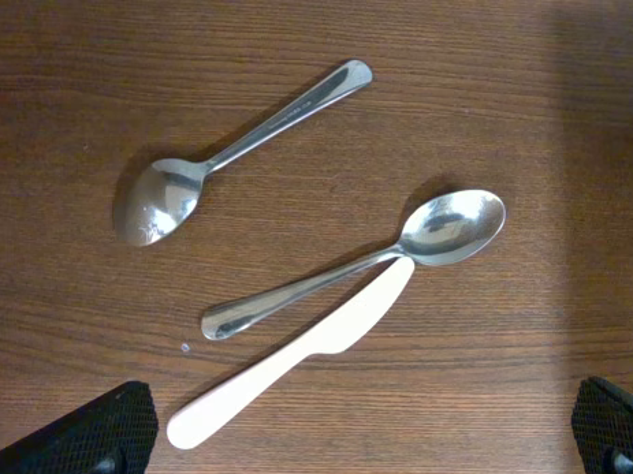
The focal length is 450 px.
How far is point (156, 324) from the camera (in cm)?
26.5
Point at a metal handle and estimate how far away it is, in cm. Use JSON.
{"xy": [349, 77], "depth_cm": 28.7}
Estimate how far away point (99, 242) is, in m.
0.268
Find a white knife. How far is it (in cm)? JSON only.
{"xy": [207, 414], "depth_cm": 25.9}
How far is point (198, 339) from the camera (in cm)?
26.5
